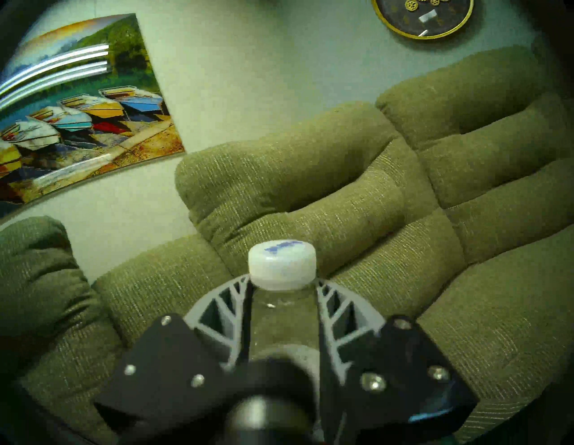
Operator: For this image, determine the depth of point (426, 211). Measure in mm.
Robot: 618 mm
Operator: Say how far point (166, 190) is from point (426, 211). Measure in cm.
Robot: 90.8 cm
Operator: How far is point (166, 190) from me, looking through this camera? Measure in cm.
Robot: 80.6 cm
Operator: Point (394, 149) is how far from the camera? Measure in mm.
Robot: 666 mm
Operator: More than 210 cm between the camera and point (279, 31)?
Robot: nope
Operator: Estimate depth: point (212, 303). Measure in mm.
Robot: 93 mm
